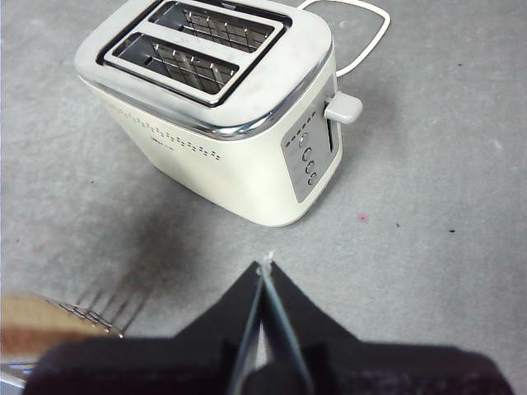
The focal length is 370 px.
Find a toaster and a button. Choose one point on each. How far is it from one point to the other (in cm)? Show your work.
Toaster: pixel (223, 107), depth ≈ 29.3 cm
Button: pixel (307, 154), depth ≈ 34.8 cm
Offset in the image plane ≈ 7.8 cm
Depth offset = 34.8 - 29.3 = 5.5 cm
Total distance = sqrt(offset in the image plane^2 + depth offset^2) = sqrt(7.8^2 + 5.5^2) = 9.5 cm
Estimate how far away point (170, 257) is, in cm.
44.6
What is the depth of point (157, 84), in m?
0.326
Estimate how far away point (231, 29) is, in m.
0.366
